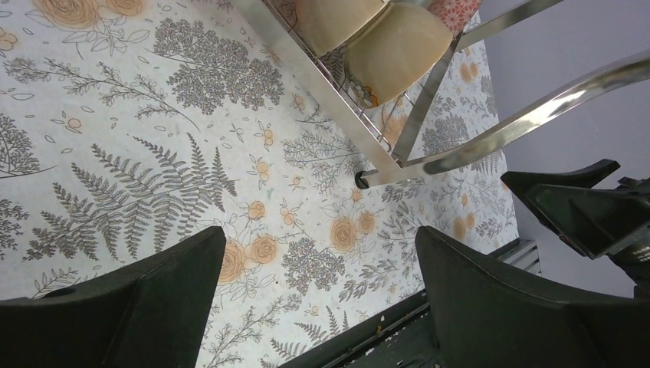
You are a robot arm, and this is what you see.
<question>How deep is the beige bowl at (398, 49) relative to the fingertips, in the gripper's pointing direction? Answer in a sentence.</question>
<answer>To be level with the beige bowl at (398, 49), the gripper must still advance 20.6 centimeters.</answer>
<question>Which way is the beige bowl at (398, 49) from the fingertips, left or right, and how far? Answer in a sentence.</question>
<answer>Laterally, the beige bowl at (398, 49) lies away from the gripper tips by 6.7 centimeters to the right.</answer>
